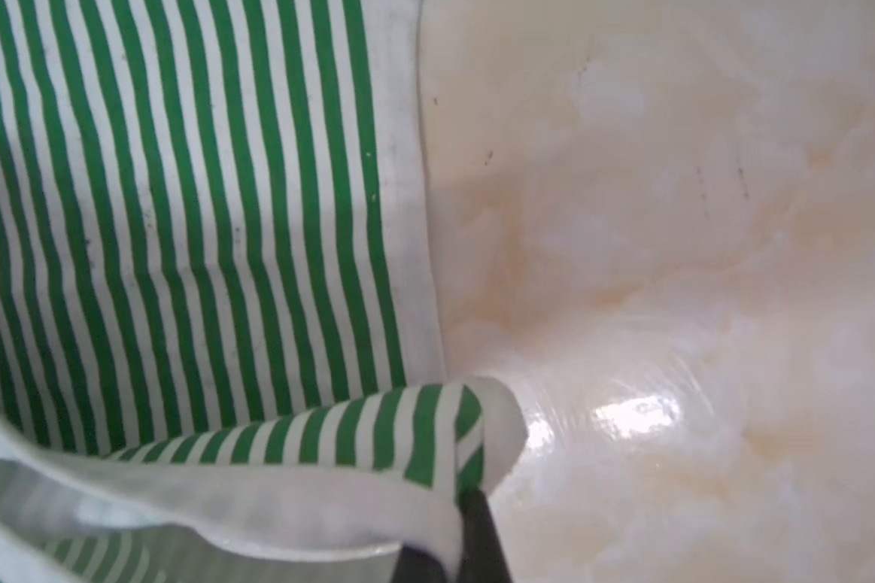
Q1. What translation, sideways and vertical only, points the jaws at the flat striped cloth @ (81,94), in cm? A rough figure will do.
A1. left 10 cm / up 5 cm

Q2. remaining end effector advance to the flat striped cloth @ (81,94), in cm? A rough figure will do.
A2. 9 cm

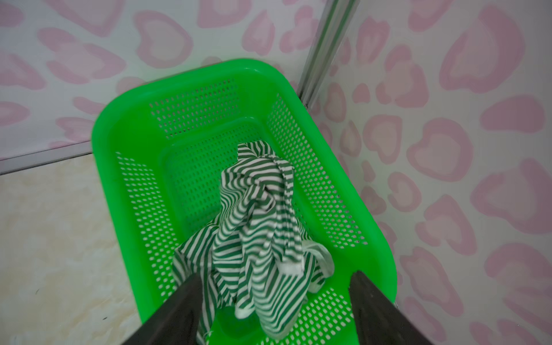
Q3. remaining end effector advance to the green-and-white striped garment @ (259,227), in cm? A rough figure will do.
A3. 10 cm

